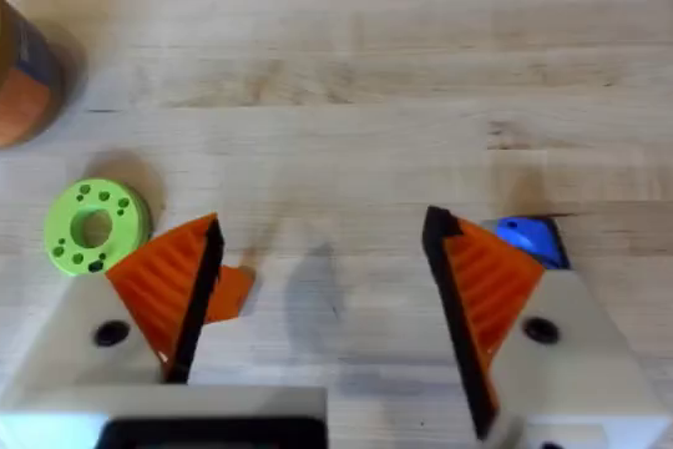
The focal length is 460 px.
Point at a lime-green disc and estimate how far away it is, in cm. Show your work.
Pixel: (96, 195)
Opposite edges: (48, 256), (136, 194)
Apparent size = sqrt((136 - 48)^2 + (256 - 194)^2) = 108 px
Physical size ≈ 9.2 cm
Distance from the camera = focal length * physical size / apparent size = 460 * 9.2 / 108 = 39.2 cm
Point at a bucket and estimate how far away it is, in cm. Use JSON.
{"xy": [4, 110], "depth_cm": 37.8}
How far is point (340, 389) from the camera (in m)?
0.376
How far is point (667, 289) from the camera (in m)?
0.375
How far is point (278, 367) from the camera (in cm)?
38.4
